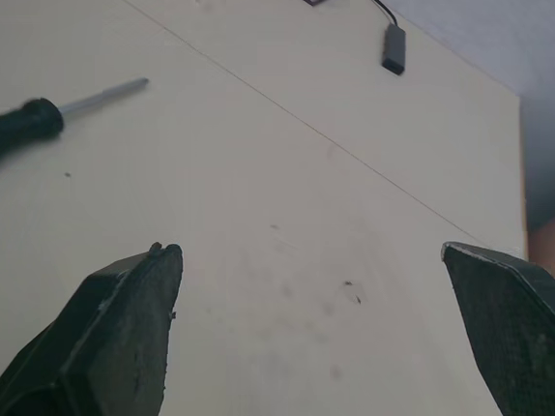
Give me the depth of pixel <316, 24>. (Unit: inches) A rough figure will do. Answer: It's about 18 in away.
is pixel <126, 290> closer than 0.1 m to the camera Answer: Yes
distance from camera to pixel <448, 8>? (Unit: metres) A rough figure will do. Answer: Approximately 0.56 m.
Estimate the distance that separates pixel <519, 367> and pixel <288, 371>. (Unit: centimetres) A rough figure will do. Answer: 13 cm
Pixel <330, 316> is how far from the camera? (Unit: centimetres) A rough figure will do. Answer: 21 cm or so.
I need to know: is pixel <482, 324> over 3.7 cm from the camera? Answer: Yes
